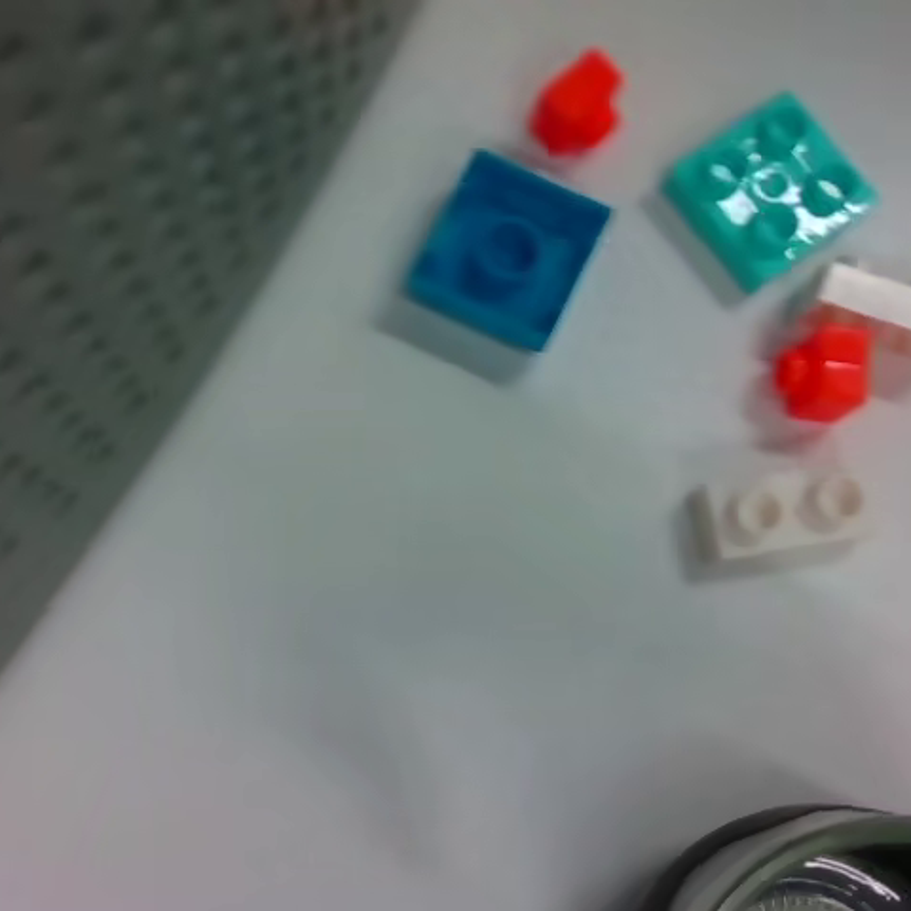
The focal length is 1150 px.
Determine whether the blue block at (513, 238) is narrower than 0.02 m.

no

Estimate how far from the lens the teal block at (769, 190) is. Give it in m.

0.242 m

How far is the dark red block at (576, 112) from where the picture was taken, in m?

0.240 m

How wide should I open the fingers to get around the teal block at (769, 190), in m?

0.033 m

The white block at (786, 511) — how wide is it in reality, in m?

0.015 m

